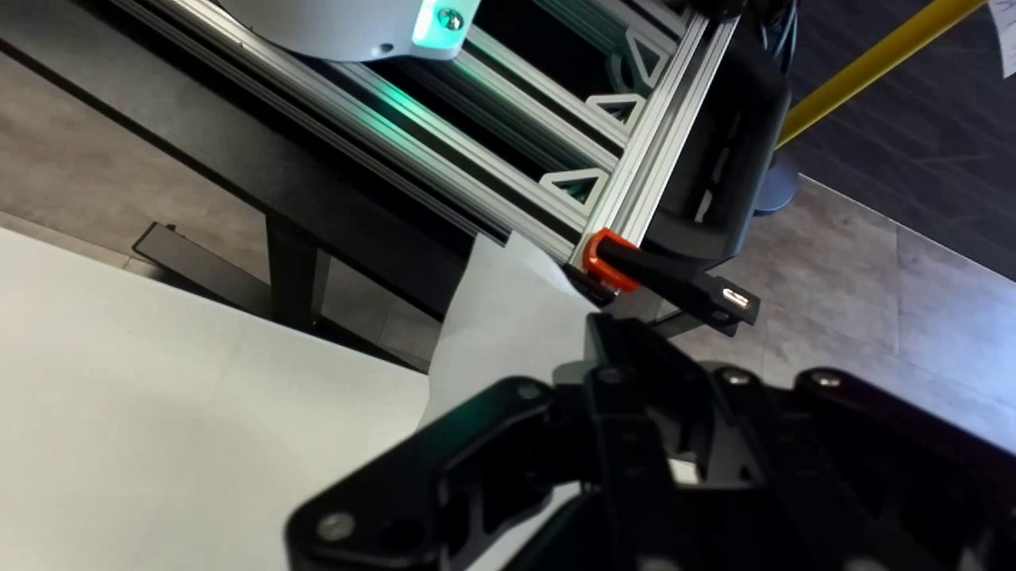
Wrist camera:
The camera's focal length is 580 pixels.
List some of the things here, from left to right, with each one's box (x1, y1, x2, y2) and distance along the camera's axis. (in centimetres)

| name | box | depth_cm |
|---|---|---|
| white paper sheet | [421, 235, 597, 426] | 18.1 |
| orange and black clamp | [583, 229, 760, 336] | 32.7 |

